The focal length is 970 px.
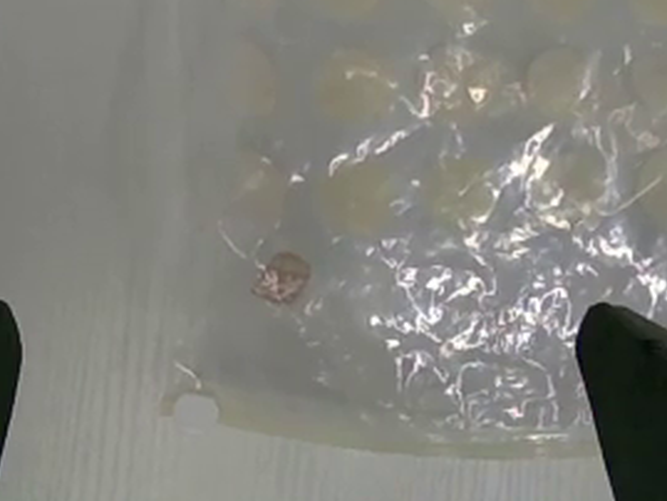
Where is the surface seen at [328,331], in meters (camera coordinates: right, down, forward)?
(-0.002, 0.030, 0.365)

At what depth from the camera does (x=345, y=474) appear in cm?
36.3

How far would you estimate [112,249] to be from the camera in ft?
1.194

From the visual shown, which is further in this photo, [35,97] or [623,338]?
[35,97]

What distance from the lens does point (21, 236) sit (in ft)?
1.192

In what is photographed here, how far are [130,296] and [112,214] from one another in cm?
3.2

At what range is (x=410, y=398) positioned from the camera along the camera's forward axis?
0.365 m

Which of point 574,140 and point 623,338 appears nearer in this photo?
point 623,338

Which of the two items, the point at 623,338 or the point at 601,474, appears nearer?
the point at 623,338

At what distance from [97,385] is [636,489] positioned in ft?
0.870

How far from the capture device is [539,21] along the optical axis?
1.220 ft

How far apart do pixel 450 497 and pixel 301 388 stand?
0.224ft

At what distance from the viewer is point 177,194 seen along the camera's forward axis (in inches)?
14.38

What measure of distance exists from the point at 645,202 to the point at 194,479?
200 millimetres

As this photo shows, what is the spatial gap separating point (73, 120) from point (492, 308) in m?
0.174

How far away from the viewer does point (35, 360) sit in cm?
36.2

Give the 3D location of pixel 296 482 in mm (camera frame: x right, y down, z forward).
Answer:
(-14, 86, 362)

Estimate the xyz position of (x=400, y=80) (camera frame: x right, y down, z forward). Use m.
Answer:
(0.026, -0.065, 0.369)

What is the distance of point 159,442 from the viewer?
14.23 inches

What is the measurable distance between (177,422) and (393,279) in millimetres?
97

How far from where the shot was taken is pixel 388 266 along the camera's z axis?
36.6cm
